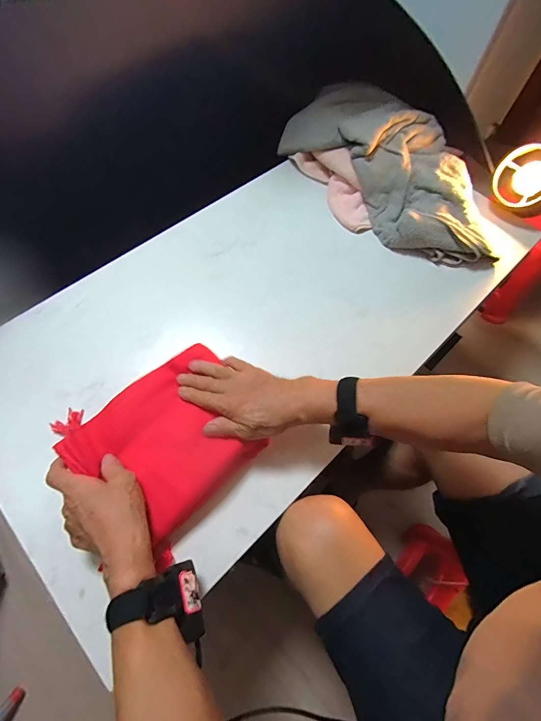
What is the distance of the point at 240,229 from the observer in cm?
64.5

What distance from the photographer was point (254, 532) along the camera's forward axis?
0.44 m

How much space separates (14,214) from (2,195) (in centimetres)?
4.5

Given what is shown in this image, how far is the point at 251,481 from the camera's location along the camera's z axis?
461 mm

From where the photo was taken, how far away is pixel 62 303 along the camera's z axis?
1.910 feet

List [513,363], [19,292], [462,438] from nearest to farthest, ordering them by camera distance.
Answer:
[462,438], [19,292], [513,363]

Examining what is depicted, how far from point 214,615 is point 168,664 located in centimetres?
59.1

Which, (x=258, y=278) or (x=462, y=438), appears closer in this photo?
(x=462, y=438)

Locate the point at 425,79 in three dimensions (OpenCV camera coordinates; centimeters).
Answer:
(33.3, -60.4, 75.1)

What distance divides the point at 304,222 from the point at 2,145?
2.463ft

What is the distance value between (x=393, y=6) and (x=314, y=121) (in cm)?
25.3

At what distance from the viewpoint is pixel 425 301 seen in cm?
62.0

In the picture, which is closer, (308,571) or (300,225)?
(308,571)

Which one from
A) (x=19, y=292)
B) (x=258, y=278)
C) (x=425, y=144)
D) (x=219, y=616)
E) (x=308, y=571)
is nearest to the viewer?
(x=308, y=571)

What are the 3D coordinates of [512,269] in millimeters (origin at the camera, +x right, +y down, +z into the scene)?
(445, -167, 644)

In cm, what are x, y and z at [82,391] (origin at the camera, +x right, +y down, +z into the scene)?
(-27.5, 4.5, 51.2)

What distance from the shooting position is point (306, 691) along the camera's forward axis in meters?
0.71

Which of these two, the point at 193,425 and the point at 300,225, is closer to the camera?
the point at 193,425

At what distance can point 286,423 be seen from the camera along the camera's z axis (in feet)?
1.35

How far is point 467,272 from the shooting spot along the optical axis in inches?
25.38

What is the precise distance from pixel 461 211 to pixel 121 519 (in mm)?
730

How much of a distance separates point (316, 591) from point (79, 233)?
40.24 inches

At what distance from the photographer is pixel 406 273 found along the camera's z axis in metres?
0.64
